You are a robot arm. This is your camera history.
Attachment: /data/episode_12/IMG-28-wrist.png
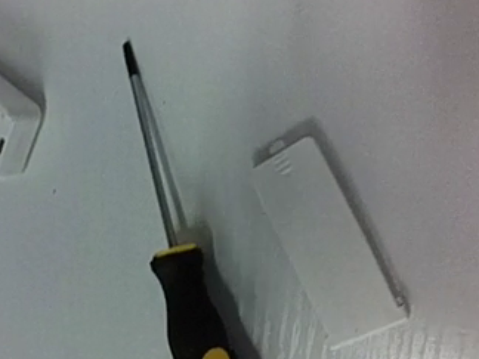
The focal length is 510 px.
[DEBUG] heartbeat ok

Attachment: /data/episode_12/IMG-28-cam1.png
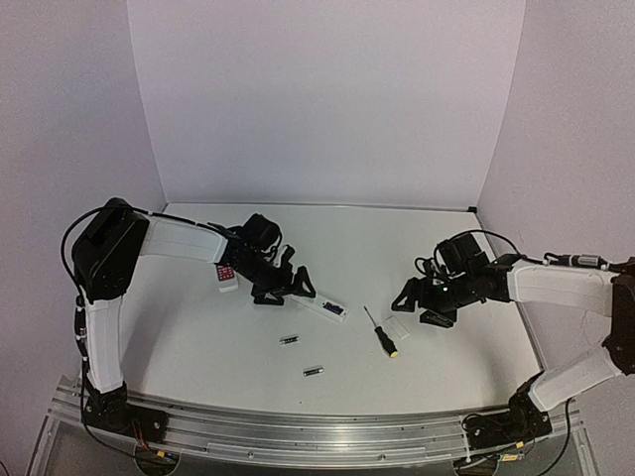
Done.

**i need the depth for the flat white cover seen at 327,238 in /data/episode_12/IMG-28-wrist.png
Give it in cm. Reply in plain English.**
The distance between the camera and the flat white cover seen at 327,238 in /data/episode_12/IMG-28-wrist.png comes out to 14.8cm.

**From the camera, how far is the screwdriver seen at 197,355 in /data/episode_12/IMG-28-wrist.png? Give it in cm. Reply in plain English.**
Relative to the camera, the screwdriver seen at 197,355 in /data/episode_12/IMG-28-wrist.png sits at a depth of 15.6cm.

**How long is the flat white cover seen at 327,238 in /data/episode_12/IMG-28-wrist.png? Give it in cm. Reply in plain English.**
Tip to tip, the flat white cover seen at 327,238 in /data/episode_12/IMG-28-wrist.png measures about 6.1cm.

